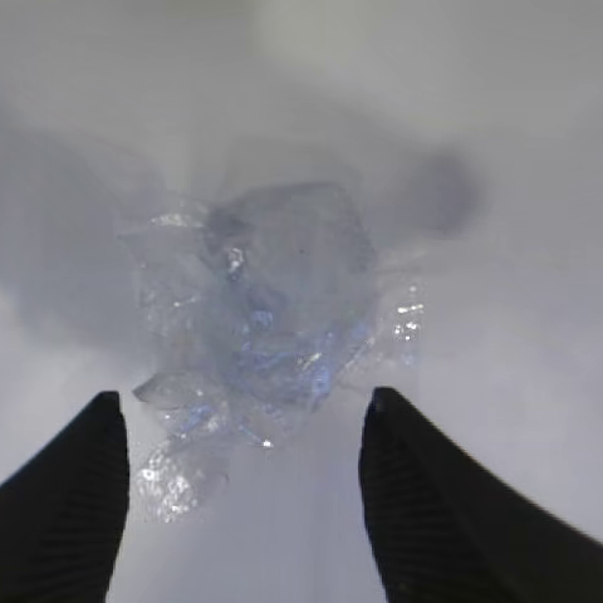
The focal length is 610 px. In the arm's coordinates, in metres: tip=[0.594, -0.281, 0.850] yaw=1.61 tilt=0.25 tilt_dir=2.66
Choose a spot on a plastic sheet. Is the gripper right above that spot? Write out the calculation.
Plastic sheet: at (259, 327)
Spot straight below the gripper: (214, 327)
Offset right in the picture: about 0.013 m
Offset up in the picture: about -0.001 m
Picture right, in the arm's axes = (cos(yaw), sin(yaw)) = (cos(1.61), sin(1.61)) = (-0.039, 0.999)
Picture up, in the arm's axes = (-sin(yaw), cos(yaw)) = (-0.999, -0.039)
Move = offset right * picture right + offset up * picture up = 0.013 * (-0.039, 0.999) + (-0.001) * (-0.999, -0.039) = (0.000, 0.013) m
Target = tip + move = (0.594, -0.281) + (0.000, 0.013) = (0.594, -0.268) m
Distance to move = sqrt(0.000^2 + 0.013^2) = 0.013 m
Lined up (within 0.02 m)? 0.013 < 0.02, so yes
